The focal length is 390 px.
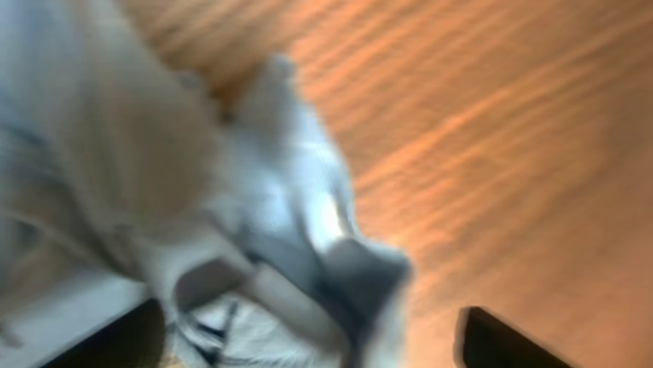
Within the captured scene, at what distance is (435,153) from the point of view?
0.590 ft

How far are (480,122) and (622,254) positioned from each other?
0.145 m

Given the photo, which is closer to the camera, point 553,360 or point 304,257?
point 553,360

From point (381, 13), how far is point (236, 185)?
87 mm

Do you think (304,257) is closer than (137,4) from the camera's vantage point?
No

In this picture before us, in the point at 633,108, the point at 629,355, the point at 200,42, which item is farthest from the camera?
the point at 629,355

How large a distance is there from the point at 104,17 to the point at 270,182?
0.248 feet

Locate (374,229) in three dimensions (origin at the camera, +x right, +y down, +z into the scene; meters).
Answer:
(0.022, 0.021, 0.182)

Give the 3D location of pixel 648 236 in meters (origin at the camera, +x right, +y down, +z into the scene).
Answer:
(0.201, 0.033, 0.247)

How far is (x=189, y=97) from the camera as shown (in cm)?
13.4

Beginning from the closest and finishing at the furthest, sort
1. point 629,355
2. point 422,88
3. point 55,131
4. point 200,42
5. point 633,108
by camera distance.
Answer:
point 55,131 < point 200,42 < point 422,88 < point 633,108 < point 629,355

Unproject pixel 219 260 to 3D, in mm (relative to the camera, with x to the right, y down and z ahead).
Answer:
(-35, 25, 128)

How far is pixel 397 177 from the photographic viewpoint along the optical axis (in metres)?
0.177

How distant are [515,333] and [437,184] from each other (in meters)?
0.113

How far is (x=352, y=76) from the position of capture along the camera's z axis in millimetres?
157

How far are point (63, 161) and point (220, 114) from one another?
5.3 cm

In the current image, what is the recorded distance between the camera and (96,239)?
0.116 meters

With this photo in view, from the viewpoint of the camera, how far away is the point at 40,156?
116 millimetres

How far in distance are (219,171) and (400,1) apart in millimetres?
97

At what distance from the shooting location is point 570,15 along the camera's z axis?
0.181 metres

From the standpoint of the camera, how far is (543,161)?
202mm

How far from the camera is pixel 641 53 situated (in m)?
0.201

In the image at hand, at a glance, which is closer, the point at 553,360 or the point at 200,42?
the point at 553,360
